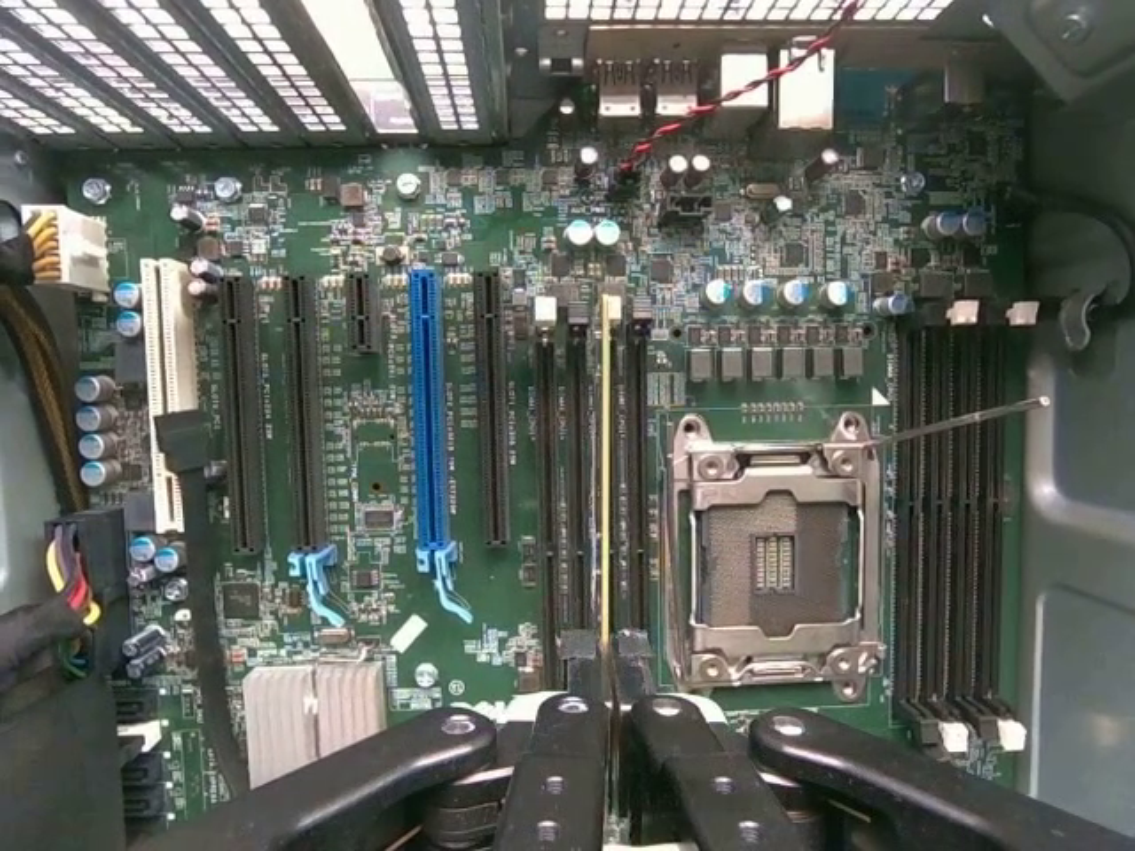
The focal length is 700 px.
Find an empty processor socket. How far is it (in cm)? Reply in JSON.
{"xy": [772, 548], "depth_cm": 24.2}
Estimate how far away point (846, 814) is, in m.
0.093
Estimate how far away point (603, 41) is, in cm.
20.3
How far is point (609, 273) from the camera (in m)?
0.236
